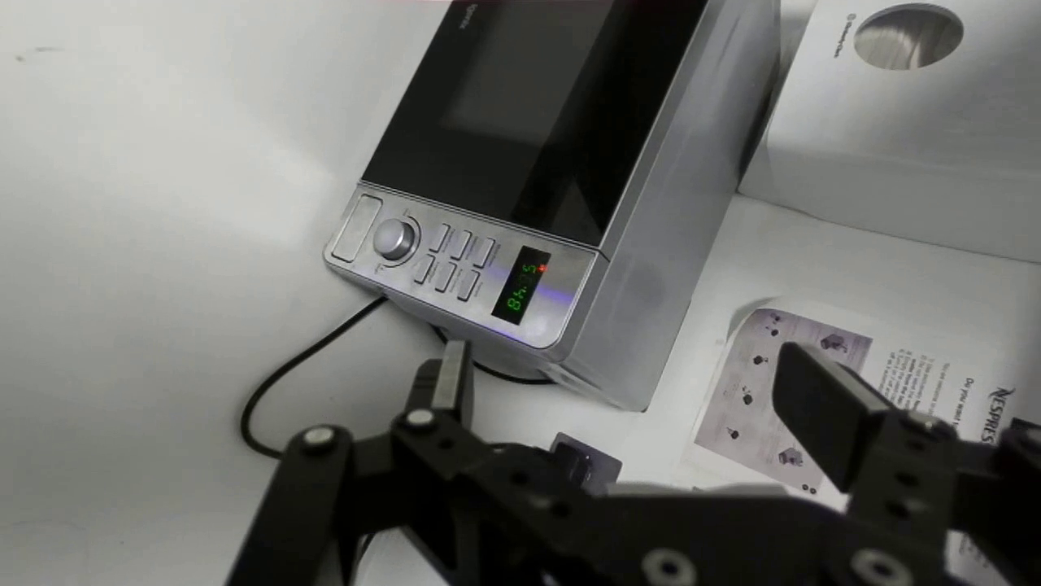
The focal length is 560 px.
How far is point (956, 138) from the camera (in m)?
0.476
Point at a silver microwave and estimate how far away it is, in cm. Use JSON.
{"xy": [533, 214], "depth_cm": 40.2}
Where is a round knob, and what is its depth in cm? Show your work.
Pixel: (395, 234)
Endpoints: (384, 257), (402, 222)
Apparent size = √((402 − 384)² + (257 − 222)²) = 39 px
Physical size ≈ 3.1 cm
Depth = focal length × physical size ÷ apparent size = 560 × 3.1 ÷ 39 = 44.5 cm
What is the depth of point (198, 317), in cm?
42.0
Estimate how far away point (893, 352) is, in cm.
55.2
